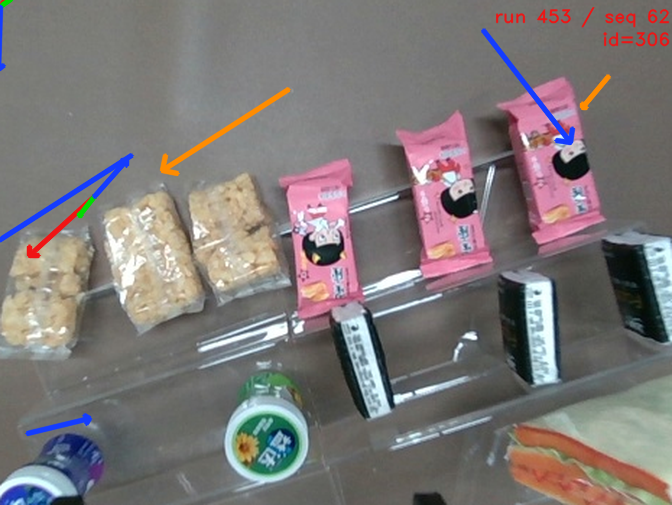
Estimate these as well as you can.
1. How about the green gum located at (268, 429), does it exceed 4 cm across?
yes
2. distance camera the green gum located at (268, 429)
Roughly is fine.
36 cm or so.
